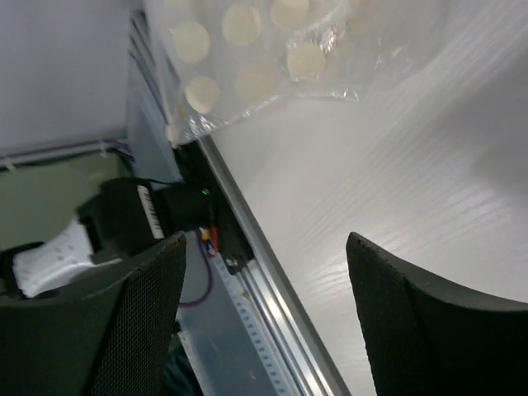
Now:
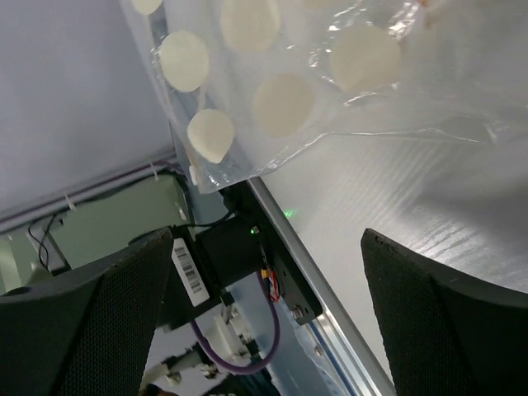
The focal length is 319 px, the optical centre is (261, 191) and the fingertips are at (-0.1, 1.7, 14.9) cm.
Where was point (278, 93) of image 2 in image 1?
[253, 75]
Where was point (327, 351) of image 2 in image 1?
[253, 295]
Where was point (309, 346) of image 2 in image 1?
[237, 292]
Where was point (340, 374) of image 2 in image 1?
[262, 315]
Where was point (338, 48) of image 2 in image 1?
[292, 52]
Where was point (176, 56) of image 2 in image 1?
[186, 37]
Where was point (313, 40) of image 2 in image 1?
[278, 45]
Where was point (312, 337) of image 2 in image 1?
[240, 283]
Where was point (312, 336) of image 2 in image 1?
[241, 283]
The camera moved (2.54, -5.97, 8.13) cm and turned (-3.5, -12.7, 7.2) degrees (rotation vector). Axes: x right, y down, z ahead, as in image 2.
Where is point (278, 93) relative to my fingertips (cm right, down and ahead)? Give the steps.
In image 1: (253, 75)
Lens distortion: small
With the camera's turn undone = (253, 75) rotated by (3.5, 12.7, -7.2) degrees = (309, 48)
Disparity in y = 48 - 93 = -45 px
Pixels from centre = 48 - 191 = -143 px
Depth = (focal length · move down - pixels from centre · move ahead) / disparity = (319 · (-5.97) - (-143) · 8.13) / (-45) = (-1904.43 - (-1162.59)) / (-45) = -741.84 / (-45) = 16.5 cm
Right of the camera = (x - centre x) · depth / focal length = (278 - 261) · 16.5 / 319 = 0.9 cm
Down from the camera = (y - centre y) · depth / focal length = (93 - 191) · 16.5 / 319 = -5.1 cm
From the fingertips = (right, down, depth) - fingertips = (0.9, -5.1, 16.5) - (-0.1, 1.7, 14.9) = (1.0, -6.8, 1.6) cm
If I closed now, would that point be between the fingertips? no
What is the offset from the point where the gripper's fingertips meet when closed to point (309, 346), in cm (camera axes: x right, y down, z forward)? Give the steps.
In image 1: (237, 292)
Lens distortion: small
With the camera's turn undone = (237, 292) rotated by (3.5, 12.7, -7.2) degrees = (319, 270)
Disparity in y = 270 - 346 = -76 px
Pixels from centre = 270 - 191 = 79 px
Depth = (focal length · move down - pixels from centre · move ahead) / disparity = (319 · (-5.97) - 79 · 8.13) / (-76) = (-1904.43 - 642.27) / (-76) = -2546.7 / (-76) = 33.5 cm
Right of the camera ≈ 5.1 cm
Down from the camera ≈ 16.6 cm
From the fingertips = (right, down, depth) - fingertips = (5.1, 16.6, 33.5) - (-0.1, 1.7, 14.9) = (5.2, 14.9, 18.6) cm
If I closed now, would that point be between the fingertips? no
